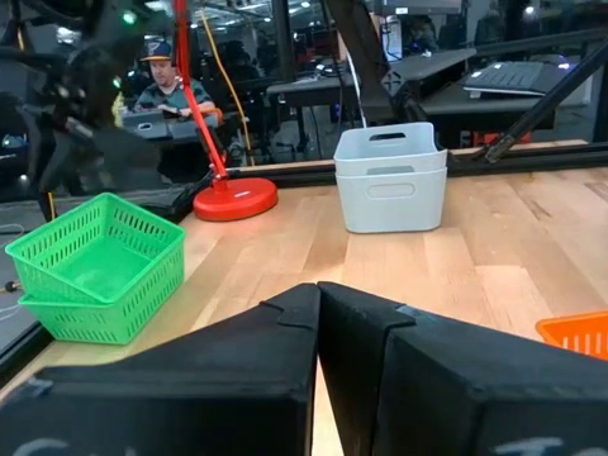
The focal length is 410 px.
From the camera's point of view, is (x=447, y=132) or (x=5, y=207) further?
(x=5, y=207)

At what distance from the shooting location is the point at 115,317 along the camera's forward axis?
374mm

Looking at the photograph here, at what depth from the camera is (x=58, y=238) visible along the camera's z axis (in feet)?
1.440

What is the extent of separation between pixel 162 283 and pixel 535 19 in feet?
9.431

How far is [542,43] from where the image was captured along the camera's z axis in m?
2.533

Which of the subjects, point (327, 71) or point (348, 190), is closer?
point (348, 190)

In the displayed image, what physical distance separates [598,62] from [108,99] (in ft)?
2.309

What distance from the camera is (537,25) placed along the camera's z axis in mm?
2521

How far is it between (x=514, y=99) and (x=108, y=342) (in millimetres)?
895

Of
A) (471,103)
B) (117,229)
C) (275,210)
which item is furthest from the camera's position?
(471,103)

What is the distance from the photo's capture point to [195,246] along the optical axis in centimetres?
58.9

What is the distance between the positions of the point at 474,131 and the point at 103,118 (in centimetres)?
79.3

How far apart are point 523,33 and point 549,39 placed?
15.0cm

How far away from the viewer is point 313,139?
9.012ft

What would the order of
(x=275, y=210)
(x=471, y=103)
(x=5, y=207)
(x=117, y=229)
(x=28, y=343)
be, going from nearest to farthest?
1. (x=28, y=343)
2. (x=117, y=229)
3. (x=275, y=210)
4. (x=471, y=103)
5. (x=5, y=207)

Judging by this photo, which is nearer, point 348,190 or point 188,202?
point 348,190

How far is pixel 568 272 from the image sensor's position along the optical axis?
434 mm

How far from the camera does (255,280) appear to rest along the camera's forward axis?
0.485m

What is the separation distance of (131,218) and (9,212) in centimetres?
324.4

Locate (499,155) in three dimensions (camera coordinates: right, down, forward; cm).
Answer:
(32.7, -12.2, 70.6)

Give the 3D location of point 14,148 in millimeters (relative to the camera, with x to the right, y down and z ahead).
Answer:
(-1273, -348, 1716)

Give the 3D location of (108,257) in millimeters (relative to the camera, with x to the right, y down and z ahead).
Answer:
(-239, 36, 485)

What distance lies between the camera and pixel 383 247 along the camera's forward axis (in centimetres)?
52.5
